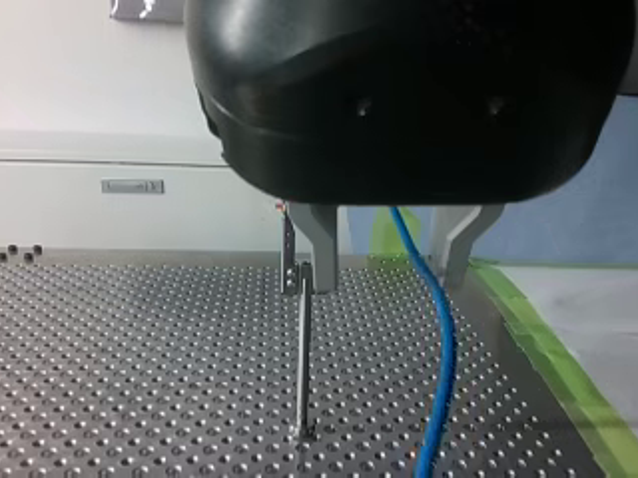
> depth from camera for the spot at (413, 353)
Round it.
53 cm.
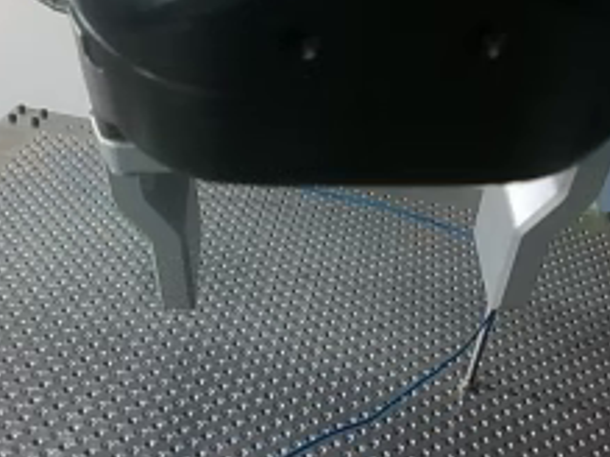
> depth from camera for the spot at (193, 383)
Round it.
70 cm.
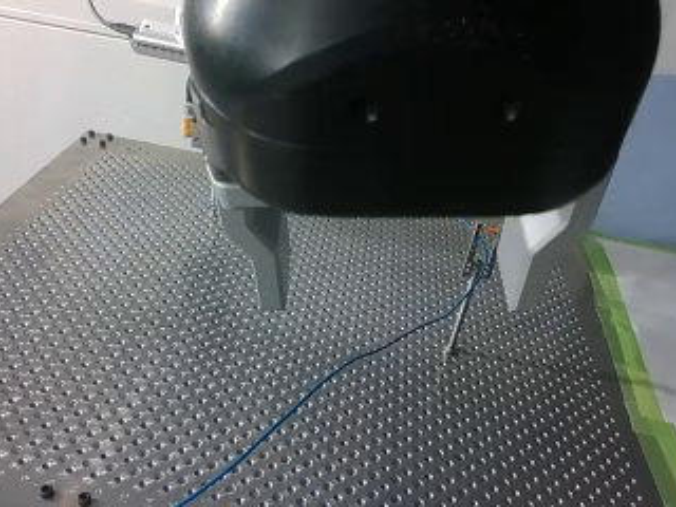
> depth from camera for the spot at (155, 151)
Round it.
105 cm.
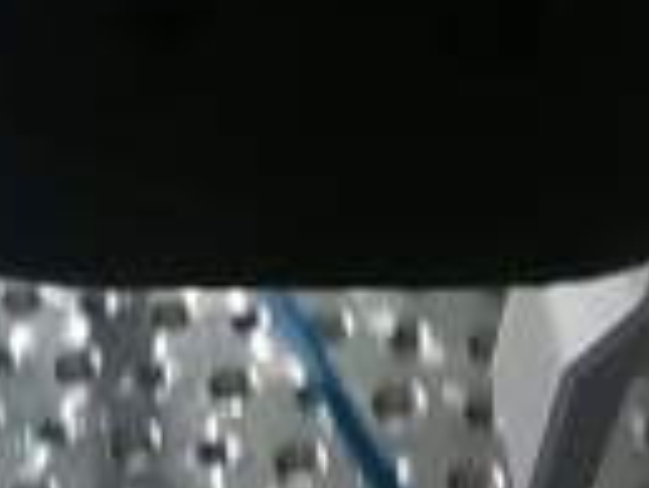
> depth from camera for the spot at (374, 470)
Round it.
25 cm.
